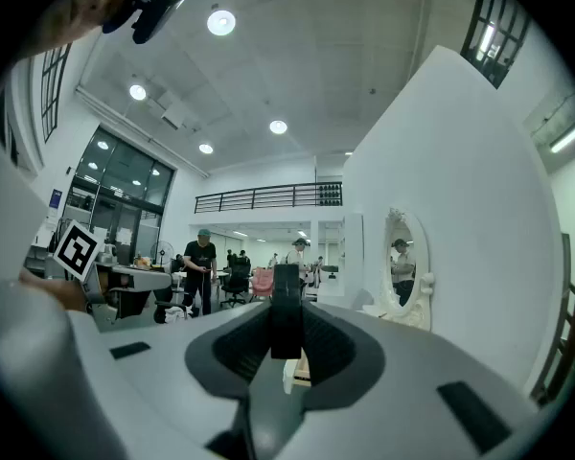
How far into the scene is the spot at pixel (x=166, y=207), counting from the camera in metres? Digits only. 4.62
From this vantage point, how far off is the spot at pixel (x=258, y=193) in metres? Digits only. 5.14
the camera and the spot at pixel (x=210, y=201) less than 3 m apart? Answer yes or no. No
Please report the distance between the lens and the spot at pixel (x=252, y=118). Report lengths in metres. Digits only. 4.04
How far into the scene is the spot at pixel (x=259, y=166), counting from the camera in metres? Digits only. 5.51
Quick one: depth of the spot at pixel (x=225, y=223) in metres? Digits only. 5.30
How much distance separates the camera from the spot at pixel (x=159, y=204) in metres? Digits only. 4.57
